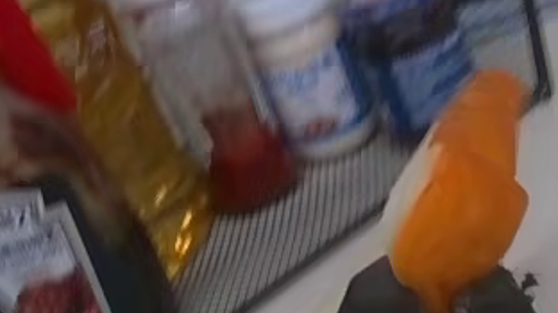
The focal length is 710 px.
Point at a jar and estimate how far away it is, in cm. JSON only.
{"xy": [283, 8], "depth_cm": 35.8}
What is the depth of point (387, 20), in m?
0.35
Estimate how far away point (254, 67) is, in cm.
36.6
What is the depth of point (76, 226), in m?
0.28
